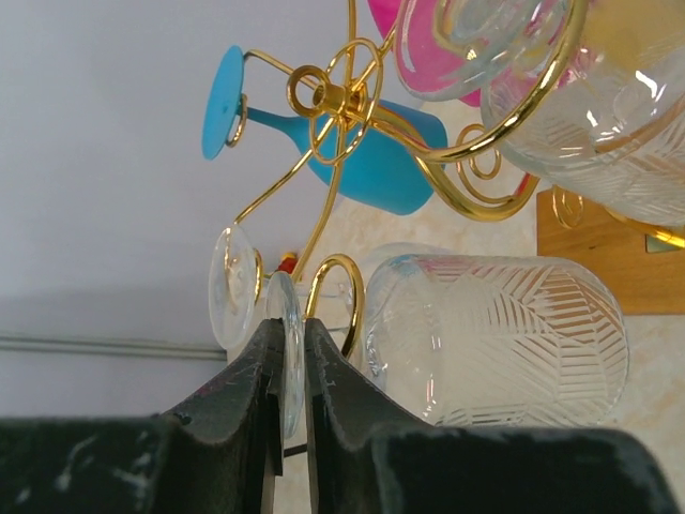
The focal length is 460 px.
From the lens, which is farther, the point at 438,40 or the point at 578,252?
the point at 578,252

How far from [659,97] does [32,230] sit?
2.659 ft

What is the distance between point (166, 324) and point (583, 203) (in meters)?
0.869

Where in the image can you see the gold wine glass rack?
(328, 96)

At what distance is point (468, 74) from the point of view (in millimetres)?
116

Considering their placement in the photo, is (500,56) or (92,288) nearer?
(500,56)

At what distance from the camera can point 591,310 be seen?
15.6 centimetres

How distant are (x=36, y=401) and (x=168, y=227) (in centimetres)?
47.7

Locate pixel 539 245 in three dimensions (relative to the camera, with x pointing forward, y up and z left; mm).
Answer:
(456, 11, -187)

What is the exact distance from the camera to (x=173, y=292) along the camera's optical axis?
919mm

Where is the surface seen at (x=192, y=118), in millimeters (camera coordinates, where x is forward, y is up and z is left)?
(606, 186, 202)

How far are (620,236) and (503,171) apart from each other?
16.2cm

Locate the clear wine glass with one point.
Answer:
(495,343)

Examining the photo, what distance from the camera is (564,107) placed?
132 millimetres

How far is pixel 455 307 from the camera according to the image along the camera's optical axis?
0.150 metres

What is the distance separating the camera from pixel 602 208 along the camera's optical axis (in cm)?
41.4

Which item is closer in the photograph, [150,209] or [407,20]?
[407,20]

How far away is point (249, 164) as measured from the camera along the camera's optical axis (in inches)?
27.28

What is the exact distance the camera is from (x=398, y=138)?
0.216m
